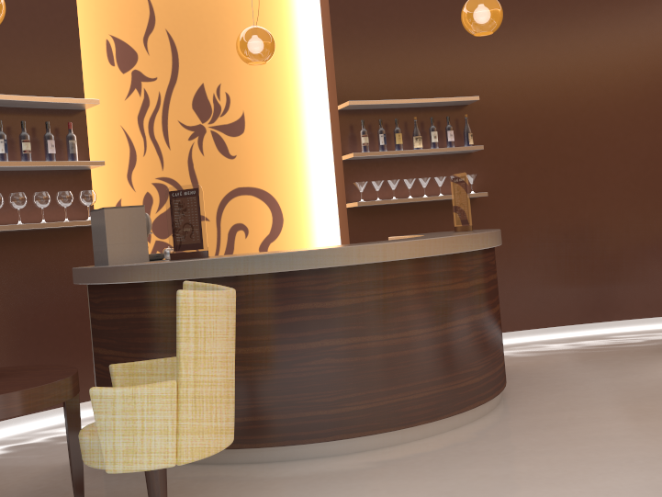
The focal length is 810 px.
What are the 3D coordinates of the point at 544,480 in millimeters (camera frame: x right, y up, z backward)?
(951, -1032, -3660)

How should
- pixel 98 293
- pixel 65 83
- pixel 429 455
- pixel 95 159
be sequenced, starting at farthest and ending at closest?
1. pixel 95 159
2. pixel 65 83
3. pixel 98 293
4. pixel 429 455

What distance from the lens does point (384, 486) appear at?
3.77 meters

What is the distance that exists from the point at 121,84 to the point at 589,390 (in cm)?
451

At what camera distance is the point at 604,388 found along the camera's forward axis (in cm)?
538

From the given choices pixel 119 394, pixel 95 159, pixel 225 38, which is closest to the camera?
pixel 119 394

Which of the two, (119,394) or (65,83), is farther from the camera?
(65,83)

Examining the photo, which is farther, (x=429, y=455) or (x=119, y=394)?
(x=429, y=455)

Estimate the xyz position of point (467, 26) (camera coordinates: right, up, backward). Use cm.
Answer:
(98, 158, -575)

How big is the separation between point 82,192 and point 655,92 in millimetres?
5297

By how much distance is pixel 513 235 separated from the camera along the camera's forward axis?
761cm

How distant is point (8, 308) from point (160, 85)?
8.16 feet

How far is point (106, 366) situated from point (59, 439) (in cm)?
90

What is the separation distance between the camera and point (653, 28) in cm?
764

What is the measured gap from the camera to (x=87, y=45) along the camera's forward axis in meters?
6.84

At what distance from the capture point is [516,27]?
7590 millimetres

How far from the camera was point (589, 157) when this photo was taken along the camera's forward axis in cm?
767

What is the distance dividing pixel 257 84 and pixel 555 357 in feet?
11.9

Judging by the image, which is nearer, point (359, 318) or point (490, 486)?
point (490, 486)

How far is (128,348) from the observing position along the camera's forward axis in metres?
4.59

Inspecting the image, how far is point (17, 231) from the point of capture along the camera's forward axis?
18.7ft

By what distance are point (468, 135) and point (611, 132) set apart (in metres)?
1.45

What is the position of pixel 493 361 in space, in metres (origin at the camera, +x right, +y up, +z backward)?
(1.00, -0.69, -5.01)
